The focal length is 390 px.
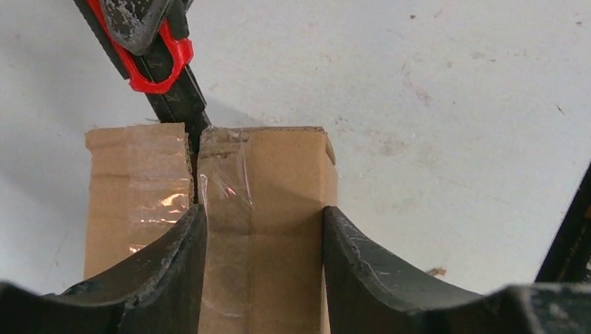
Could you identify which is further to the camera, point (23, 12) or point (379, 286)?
point (23, 12)

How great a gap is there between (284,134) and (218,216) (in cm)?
3.9

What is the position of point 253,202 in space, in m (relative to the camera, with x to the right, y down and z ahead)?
(-0.016, 0.013, 0.143)

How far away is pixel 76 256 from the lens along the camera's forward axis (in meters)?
0.30

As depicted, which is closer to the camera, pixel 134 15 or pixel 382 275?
pixel 382 275

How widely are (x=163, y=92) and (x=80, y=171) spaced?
211 mm

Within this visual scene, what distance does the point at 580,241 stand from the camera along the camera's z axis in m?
0.23

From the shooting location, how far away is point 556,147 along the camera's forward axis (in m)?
0.24

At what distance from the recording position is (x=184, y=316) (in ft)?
0.32

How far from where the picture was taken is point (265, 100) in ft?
0.93

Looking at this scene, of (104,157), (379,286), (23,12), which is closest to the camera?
(379,286)

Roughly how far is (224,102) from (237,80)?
19 millimetres

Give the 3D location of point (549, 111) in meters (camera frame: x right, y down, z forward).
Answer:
(0.153, -0.033, 0.242)

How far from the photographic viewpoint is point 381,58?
0.27 metres

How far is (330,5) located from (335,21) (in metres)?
0.01

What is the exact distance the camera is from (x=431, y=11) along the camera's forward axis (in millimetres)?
265

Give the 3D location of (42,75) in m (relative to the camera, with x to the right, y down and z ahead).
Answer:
(-0.229, -0.083, 0.337)

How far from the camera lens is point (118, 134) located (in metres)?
0.15

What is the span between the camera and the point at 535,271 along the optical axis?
0.763 ft

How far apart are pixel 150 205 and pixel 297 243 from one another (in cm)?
5.9

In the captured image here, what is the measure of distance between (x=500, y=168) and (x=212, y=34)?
22.4 centimetres

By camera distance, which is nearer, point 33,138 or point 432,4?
point 432,4

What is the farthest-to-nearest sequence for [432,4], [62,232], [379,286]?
[62,232] > [432,4] > [379,286]
